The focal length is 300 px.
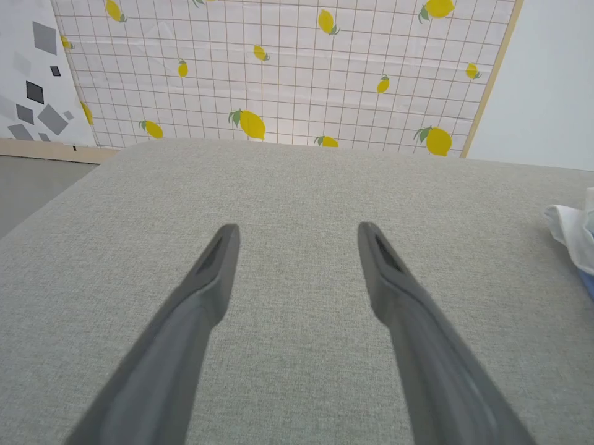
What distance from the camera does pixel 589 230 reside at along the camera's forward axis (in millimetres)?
258

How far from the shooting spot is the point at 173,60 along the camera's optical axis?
86.1 centimetres

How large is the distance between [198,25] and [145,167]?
610 mm

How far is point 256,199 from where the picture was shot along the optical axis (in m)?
0.338

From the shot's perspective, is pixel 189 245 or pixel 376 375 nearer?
pixel 376 375

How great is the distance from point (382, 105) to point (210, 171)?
0.681 meters

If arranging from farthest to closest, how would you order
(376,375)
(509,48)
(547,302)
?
(509,48) → (547,302) → (376,375)

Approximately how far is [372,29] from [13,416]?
3.094 feet

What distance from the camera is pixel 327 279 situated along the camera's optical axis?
0.254m

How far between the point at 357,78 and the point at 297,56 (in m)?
0.180

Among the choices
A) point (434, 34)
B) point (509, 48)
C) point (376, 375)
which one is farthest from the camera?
point (509, 48)

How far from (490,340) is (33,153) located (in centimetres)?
148.8

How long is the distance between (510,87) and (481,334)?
1.073 meters

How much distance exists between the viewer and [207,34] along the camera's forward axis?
2.668 ft

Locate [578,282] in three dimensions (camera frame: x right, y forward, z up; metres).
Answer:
(0.241, 0.259, -0.051)

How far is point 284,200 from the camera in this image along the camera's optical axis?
338 millimetres

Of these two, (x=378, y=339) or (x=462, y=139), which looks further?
(x=462, y=139)

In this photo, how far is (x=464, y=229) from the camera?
30.6cm

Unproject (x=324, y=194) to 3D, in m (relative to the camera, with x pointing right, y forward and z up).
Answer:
(0.031, 0.350, 0.033)

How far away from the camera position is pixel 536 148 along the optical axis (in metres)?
1.087

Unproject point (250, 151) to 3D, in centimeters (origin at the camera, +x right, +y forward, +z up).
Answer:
(-6.8, 44.7, 10.7)

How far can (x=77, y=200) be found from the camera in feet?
1.153

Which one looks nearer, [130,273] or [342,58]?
[130,273]
